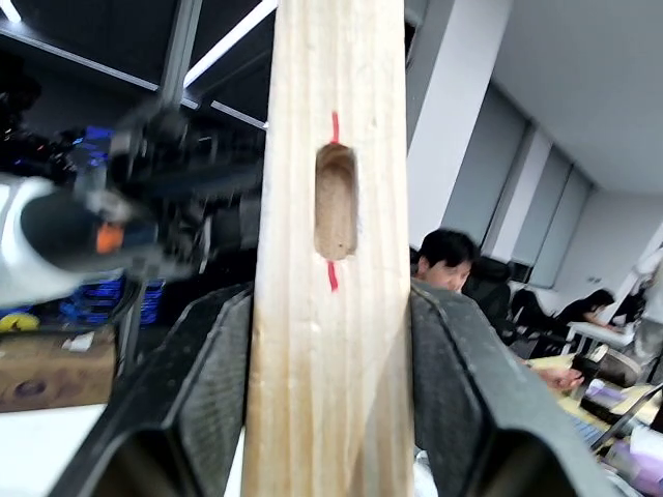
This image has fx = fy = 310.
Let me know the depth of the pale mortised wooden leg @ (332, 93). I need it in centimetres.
It's 9.1cm away.

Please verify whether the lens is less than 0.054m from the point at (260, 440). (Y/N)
N

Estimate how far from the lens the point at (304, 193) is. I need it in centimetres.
The depth is 8.5cm.

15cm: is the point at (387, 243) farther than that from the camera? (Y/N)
N

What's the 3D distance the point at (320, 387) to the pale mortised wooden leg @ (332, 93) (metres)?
They're about 0.081m apart.

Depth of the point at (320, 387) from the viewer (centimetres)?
It's about 7.6cm away.

